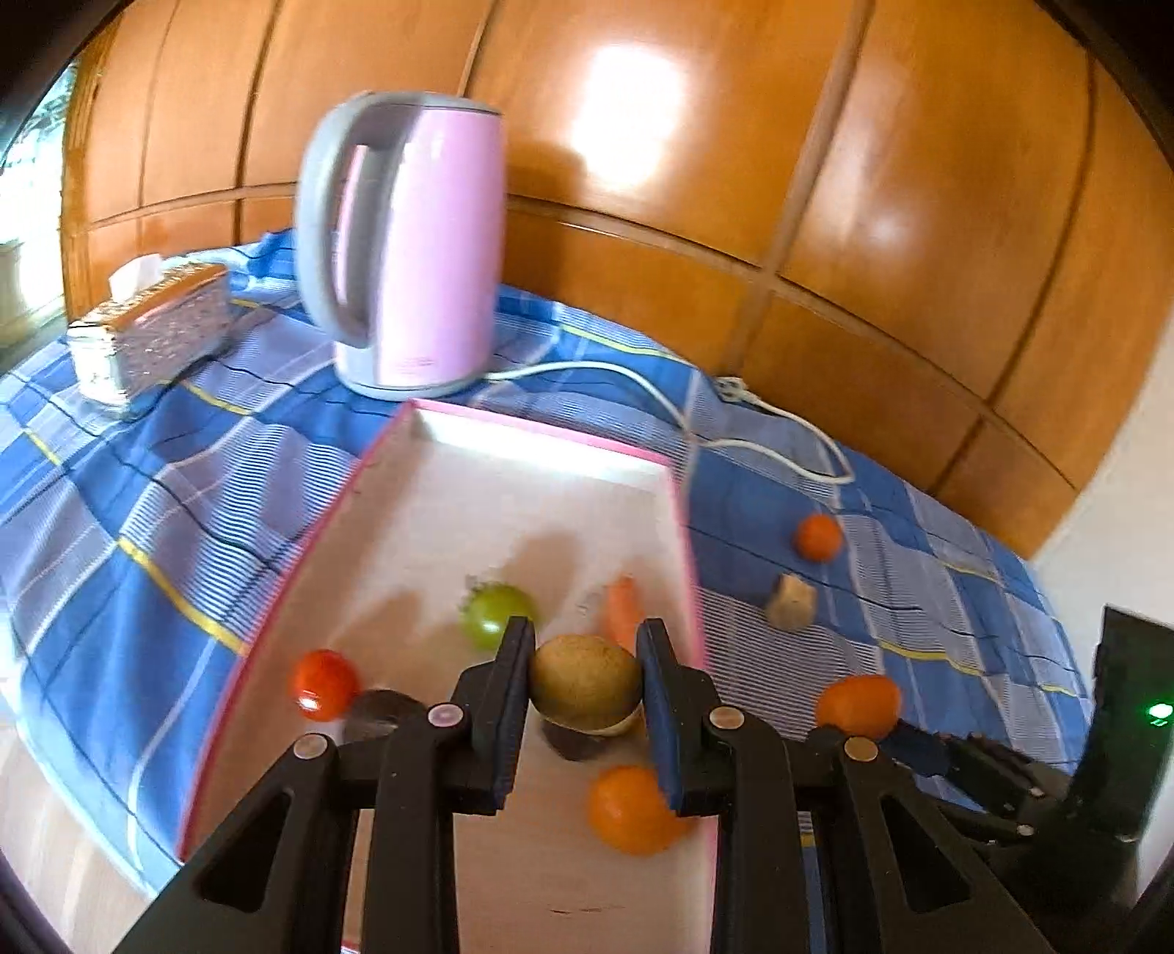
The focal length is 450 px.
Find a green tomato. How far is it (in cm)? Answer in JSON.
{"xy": [491, 604], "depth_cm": 18.6}
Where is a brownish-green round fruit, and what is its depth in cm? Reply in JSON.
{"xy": [585, 680], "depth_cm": 9.8}
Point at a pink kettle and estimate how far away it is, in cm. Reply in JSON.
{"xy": [409, 170], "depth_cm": 21.8}
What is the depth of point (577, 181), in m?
0.394
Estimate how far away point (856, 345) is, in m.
0.444
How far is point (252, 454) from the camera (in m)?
0.252
